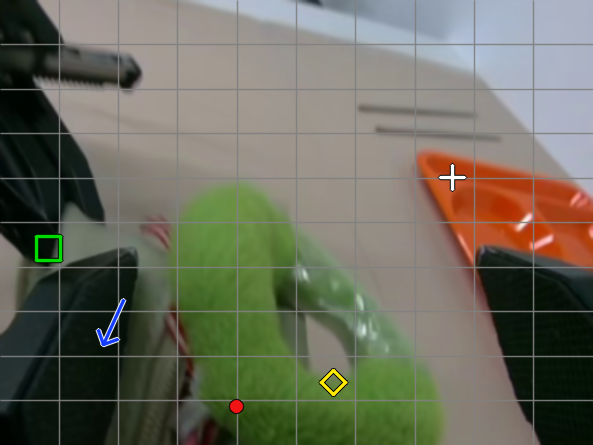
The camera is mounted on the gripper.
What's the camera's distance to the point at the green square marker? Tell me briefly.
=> Approximately 123 millimetres.
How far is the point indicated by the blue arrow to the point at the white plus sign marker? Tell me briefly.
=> 486 millimetres
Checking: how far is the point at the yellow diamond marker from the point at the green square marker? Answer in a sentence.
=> They're about 80 millimetres apart.
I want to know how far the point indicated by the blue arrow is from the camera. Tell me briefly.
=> Looks like 78 millimetres.
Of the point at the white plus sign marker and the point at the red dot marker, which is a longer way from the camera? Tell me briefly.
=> The point at the white plus sign marker.
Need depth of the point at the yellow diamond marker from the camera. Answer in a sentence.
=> The camera is 90 millimetres from the point at the yellow diamond marker.
